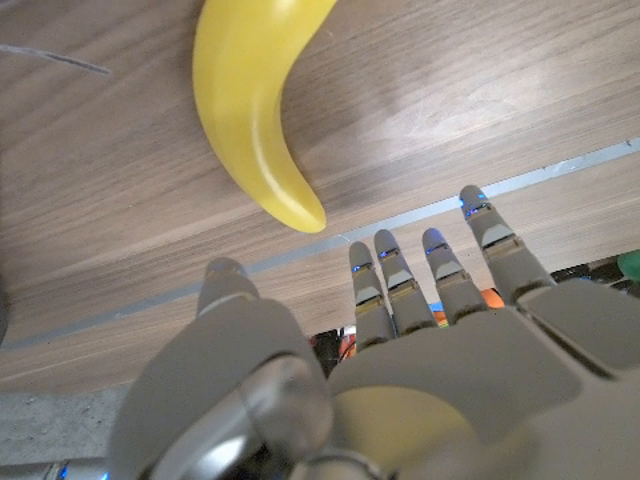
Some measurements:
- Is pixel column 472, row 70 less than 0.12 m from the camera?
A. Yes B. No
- B
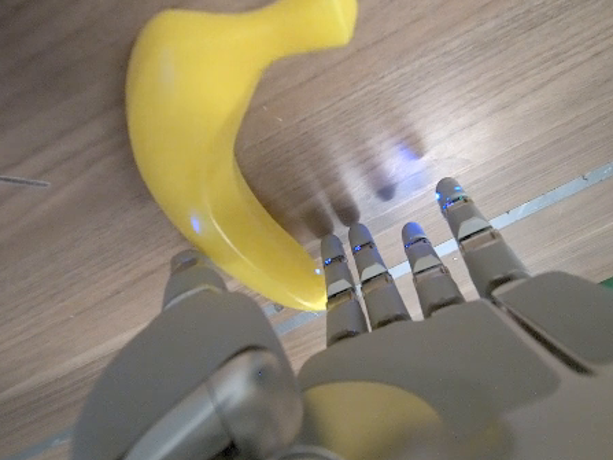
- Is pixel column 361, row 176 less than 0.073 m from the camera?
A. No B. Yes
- A
